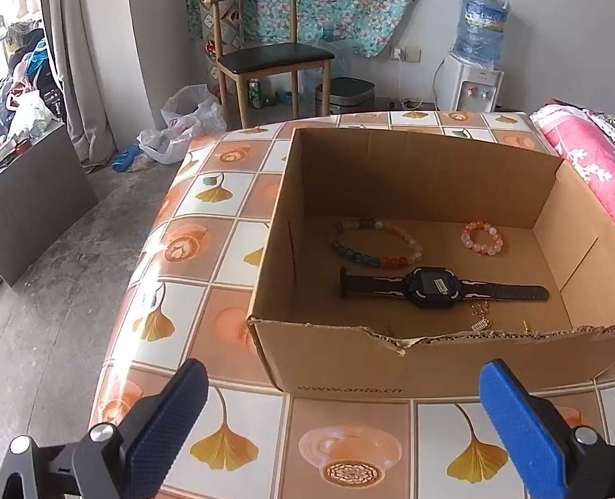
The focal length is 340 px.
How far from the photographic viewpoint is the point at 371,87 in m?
1.388

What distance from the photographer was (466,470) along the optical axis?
185 mm

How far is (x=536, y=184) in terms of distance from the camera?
0.305 m

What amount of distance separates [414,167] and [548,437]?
0.297m

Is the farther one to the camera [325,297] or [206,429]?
[325,297]

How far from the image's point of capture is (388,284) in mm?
295

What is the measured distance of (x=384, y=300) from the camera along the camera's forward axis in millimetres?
294

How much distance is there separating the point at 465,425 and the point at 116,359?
0.305 meters

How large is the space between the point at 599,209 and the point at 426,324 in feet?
0.660

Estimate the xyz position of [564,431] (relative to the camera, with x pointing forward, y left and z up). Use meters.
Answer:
(0.057, -0.064, -0.045)

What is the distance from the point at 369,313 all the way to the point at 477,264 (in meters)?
0.132

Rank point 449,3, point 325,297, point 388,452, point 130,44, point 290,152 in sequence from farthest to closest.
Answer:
1. point 449,3
2. point 130,44
3. point 325,297
4. point 290,152
5. point 388,452

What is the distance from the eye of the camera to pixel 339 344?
166 mm

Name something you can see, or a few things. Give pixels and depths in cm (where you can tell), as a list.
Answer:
- grey panel (28, 210)
- tiled table (351, 456): 20.4 cm
- black watch (441, 285): 28.3 cm
- wooden chair (266, 51): 119.4 cm
- open cardboard box (340, 358): 17.9 cm
- pink bead bracelet (482, 237)

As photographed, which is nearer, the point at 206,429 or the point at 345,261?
the point at 206,429

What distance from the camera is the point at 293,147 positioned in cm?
28.3

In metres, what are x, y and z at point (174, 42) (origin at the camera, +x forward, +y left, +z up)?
(1.374, 0.690, 1.048)

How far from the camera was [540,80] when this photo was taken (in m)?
1.442
